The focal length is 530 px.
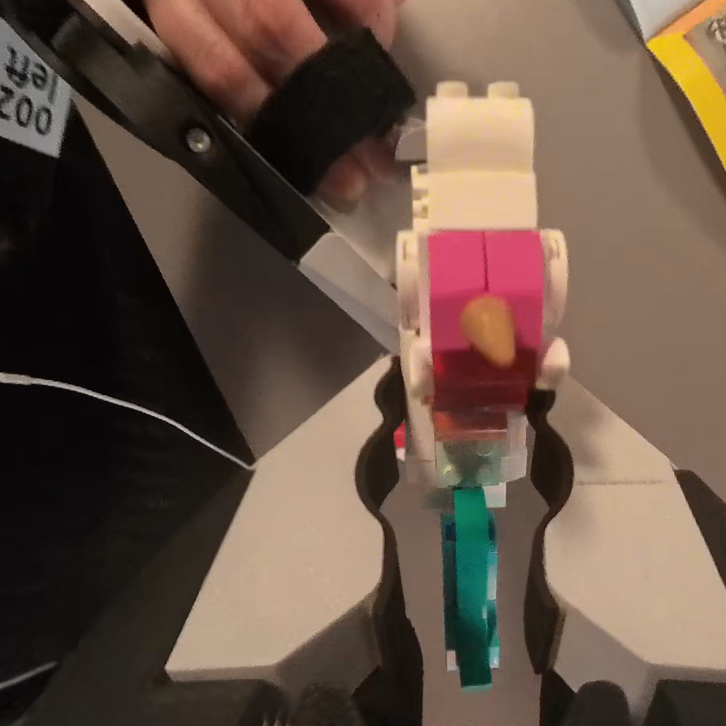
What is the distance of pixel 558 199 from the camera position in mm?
221

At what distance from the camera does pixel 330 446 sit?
10.2cm

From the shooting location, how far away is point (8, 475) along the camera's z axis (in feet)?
0.889

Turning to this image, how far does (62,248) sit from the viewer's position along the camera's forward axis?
30.3 cm

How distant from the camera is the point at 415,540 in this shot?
0.262 metres

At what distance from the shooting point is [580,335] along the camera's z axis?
0.732ft

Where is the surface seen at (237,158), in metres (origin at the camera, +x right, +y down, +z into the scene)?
(-0.030, -0.052, 0.152)

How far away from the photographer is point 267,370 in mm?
278

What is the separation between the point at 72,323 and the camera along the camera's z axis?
296 millimetres

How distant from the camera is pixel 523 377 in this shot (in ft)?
0.282

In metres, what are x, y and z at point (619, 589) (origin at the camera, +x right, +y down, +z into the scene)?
(0.035, 0.031, 0.064)

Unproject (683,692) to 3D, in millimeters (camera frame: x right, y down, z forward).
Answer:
(37, 38, 51)

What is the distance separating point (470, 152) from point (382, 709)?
0.925 ft

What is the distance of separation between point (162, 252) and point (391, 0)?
0.169m
